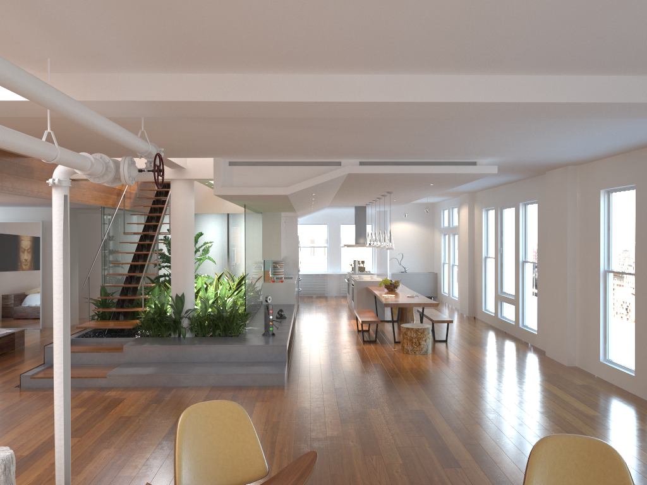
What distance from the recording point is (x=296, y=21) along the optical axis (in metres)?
2.69

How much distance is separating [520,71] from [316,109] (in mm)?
1320

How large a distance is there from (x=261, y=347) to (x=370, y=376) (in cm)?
145

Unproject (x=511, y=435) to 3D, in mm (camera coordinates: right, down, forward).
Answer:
(1663, 1708, 4957)

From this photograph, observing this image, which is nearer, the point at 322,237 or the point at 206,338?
the point at 206,338

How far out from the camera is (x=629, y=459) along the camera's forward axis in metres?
4.42

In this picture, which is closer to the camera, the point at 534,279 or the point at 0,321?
the point at 534,279

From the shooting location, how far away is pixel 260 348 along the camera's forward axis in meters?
7.22

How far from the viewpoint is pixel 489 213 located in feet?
38.0

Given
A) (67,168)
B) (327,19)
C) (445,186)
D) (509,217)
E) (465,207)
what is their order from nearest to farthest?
(327,19)
(67,168)
(445,186)
(509,217)
(465,207)

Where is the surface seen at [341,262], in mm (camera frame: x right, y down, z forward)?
(539, 596, 16778)

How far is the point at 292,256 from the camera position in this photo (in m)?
14.0

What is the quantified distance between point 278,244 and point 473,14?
913 centimetres

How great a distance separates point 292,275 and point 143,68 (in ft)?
34.3

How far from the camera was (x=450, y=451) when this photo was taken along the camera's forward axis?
4582 millimetres

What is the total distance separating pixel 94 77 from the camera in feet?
11.6

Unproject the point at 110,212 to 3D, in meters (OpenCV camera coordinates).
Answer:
(-3.66, -0.52, 9.63)

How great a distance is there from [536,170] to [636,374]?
3.12m

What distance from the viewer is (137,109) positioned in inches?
149

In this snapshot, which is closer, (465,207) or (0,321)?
(0,321)

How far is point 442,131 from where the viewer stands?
504cm

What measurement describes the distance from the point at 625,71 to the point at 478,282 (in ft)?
28.8

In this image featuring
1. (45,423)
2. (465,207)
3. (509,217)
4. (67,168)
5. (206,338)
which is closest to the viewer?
(67,168)
